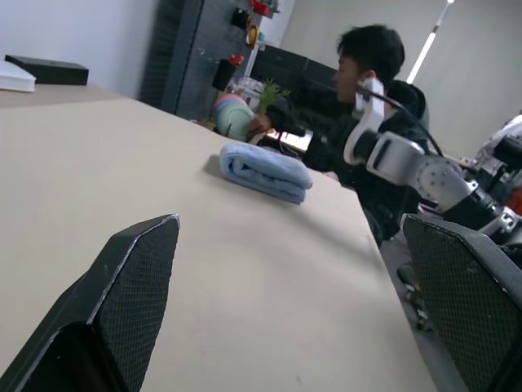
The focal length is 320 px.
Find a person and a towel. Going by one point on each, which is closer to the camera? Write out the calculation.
Person: pixel (375, 53), depth: about 90.0 cm
Towel: pixel (266, 171), depth: about 51.8 cm
Comparison: 51.8 < 90.0
Closer to the camera: towel
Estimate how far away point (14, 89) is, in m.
0.532
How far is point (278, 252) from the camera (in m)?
0.356
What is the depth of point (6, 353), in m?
0.161
